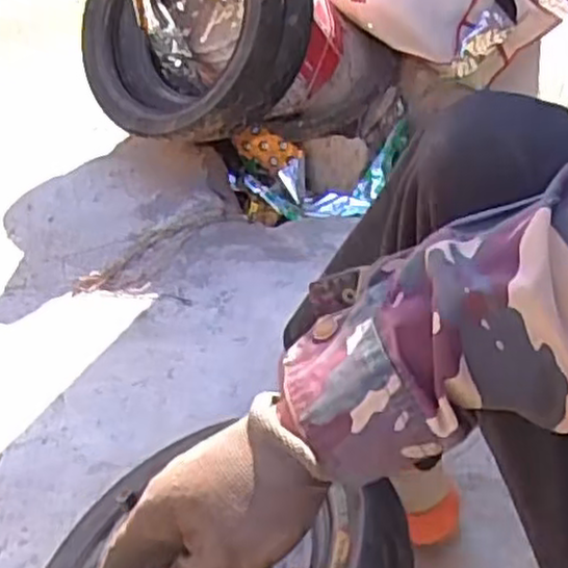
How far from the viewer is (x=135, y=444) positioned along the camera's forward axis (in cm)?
92.7

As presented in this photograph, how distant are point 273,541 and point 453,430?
104mm

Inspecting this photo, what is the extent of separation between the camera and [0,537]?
2.816ft

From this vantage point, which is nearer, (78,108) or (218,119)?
(218,119)

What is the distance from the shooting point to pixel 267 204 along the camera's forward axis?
1.38m

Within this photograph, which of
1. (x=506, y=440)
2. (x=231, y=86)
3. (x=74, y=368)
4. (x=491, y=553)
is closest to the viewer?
(x=506, y=440)

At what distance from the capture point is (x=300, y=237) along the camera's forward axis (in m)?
1.22

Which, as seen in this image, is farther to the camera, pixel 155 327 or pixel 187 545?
pixel 155 327

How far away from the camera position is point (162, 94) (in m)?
1.33

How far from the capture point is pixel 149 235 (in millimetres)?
1223

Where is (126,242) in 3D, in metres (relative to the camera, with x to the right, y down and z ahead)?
(-0.251, -0.065, 1.212)

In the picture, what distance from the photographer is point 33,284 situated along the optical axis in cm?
115.7

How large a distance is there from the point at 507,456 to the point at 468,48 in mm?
1111

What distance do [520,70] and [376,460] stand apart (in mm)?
1286

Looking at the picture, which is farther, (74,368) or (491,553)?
(74,368)

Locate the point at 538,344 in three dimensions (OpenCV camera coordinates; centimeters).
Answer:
(12.0, 2.8, 37.0)

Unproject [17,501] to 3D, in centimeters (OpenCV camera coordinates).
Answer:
(-30.5, 24.8, 88.5)

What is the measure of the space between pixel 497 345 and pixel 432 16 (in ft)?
4.23

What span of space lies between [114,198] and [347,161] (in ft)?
1.48

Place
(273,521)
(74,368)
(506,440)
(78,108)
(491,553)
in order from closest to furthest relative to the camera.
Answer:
1. (273,521)
2. (506,440)
3. (491,553)
4. (74,368)
5. (78,108)

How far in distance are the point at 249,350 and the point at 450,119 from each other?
23.83 inches

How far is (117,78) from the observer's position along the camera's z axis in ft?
4.29

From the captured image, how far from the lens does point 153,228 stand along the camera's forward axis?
4.054 feet
